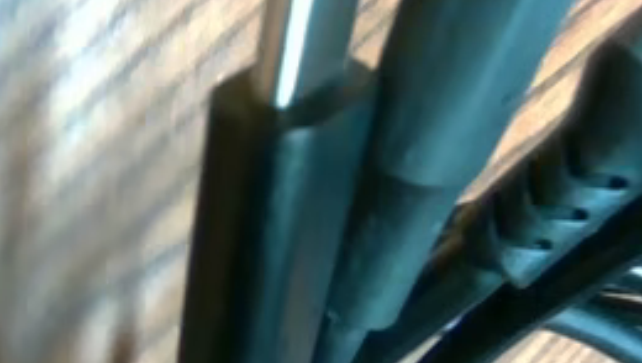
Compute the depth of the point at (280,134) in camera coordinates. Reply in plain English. The distance from the camera to the point at (280,134) comes out to 0.055 m.
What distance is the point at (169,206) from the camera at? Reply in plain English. From the viewpoint of this photo, the point at (169,206) is 0.147 m away.
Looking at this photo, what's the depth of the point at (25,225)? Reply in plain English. In this image, the depth of the point at (25,225) is roughly 0.132 m.
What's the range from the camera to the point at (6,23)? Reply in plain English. The z-distance from the camera to the point at (6,23) is 0.130 m.
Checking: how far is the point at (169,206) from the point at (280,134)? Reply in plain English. distance from the point at (169,206) to the point at (280,134) is roughly 0.096 m
